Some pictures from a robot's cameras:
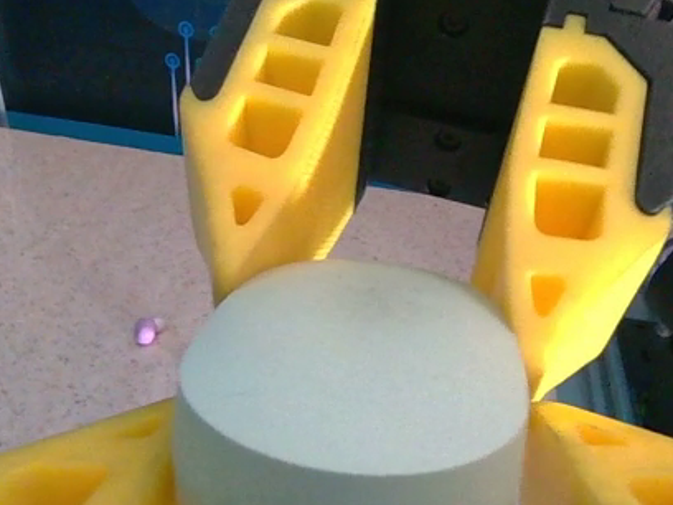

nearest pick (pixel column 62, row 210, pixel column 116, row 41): Pixel column 62, row 210
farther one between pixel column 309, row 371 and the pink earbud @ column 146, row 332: The pink earbud @ column 146, row 332
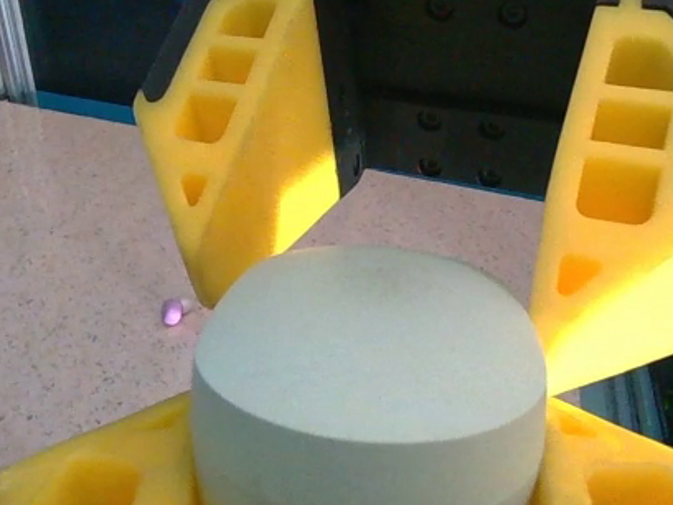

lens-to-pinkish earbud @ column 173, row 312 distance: 49.5 cm
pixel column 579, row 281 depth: 8.8 cm
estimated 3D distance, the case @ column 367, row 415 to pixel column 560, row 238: 4.4 cm
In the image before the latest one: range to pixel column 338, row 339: 7.8 cm
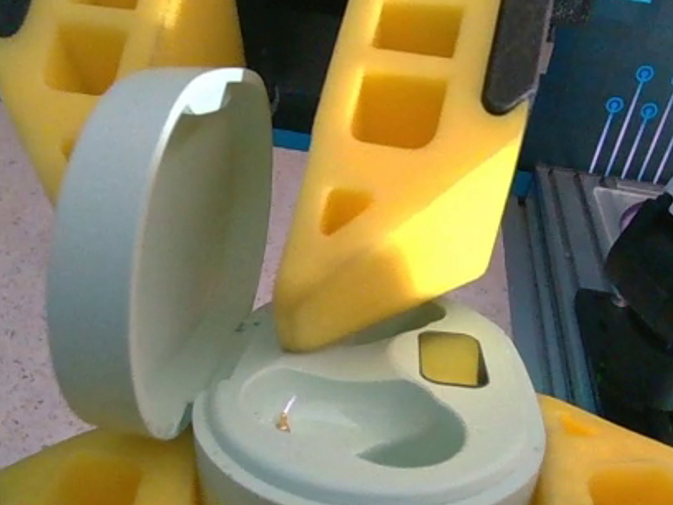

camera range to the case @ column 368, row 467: 6.0 cm
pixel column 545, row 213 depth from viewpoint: 63.6 cm
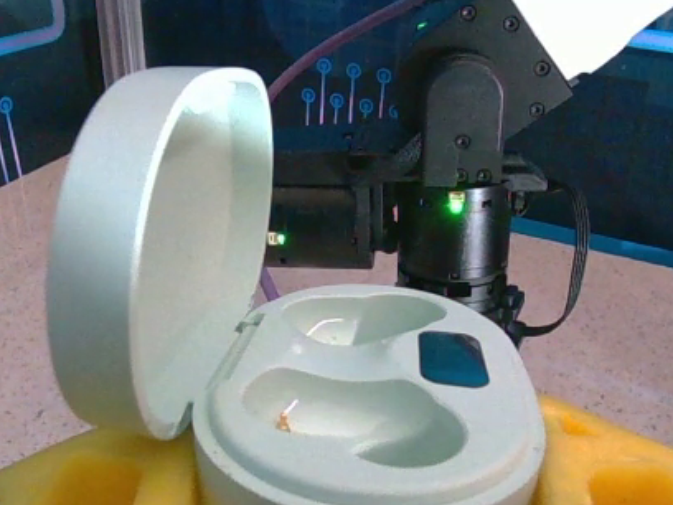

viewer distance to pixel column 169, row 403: 6.9 cm
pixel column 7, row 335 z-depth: 50.5 cm
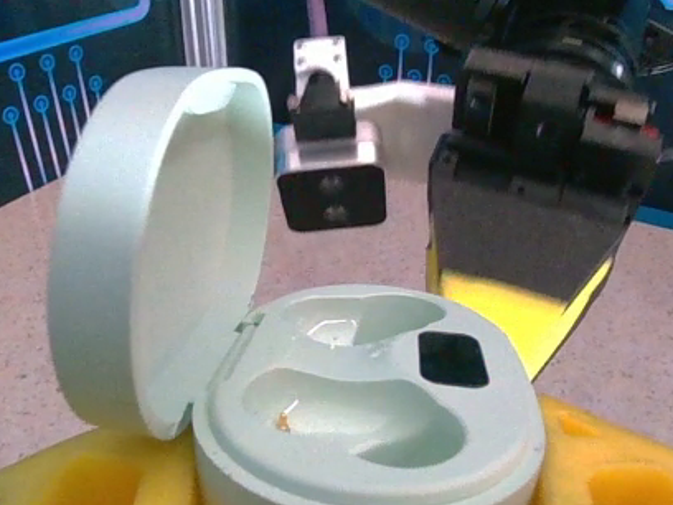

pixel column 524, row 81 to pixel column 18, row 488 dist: 17.1 cm
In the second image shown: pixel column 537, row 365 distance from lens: 6.8 cm
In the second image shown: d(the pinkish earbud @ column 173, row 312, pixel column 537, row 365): 45.2 cm
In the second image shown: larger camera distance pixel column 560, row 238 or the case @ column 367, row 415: Pixel column 560, row 238
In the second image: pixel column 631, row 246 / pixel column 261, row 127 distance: 6.4 cm
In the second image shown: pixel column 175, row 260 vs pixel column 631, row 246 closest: Pixel column 631, row 246
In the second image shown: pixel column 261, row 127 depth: 11.4 cm
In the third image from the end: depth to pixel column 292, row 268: 7.3 cm
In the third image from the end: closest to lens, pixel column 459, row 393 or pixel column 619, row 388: Pixel column 459, row 393
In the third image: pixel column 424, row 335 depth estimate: 8.6 cm
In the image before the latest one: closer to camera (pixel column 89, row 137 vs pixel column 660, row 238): Pixel column 89, row 137
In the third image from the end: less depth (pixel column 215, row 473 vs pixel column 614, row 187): Pixel column 215, row 473
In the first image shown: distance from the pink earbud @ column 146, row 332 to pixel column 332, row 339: 43.9 cm
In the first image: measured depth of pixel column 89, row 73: 75.9 cm
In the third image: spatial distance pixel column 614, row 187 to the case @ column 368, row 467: 70.0 cm
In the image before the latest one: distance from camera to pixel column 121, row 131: 5.6 cm
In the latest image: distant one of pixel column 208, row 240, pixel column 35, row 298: Pixel column 35, row 298
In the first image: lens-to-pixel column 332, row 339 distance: 7.8 cm
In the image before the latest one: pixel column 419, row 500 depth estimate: 5.7 cm
